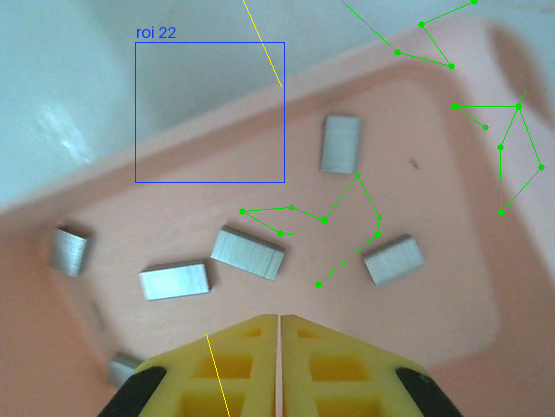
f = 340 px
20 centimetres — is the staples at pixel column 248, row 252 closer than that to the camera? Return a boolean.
true

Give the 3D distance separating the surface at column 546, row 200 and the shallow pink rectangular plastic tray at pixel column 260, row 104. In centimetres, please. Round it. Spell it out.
nine centimetres

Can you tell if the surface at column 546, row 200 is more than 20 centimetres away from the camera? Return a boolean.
false

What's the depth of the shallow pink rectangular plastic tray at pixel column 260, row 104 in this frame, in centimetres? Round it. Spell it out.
eleven centimetres

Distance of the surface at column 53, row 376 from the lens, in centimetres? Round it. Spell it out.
thirteen centimetres

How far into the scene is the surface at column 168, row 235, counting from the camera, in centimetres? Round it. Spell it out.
fourteen centimetres

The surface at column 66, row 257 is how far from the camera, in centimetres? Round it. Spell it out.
thirteen centimetres

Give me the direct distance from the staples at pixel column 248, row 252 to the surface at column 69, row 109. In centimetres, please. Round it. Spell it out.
nine centimetres

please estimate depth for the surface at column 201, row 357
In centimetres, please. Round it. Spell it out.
seven centimetres

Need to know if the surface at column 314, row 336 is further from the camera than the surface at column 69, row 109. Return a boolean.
false

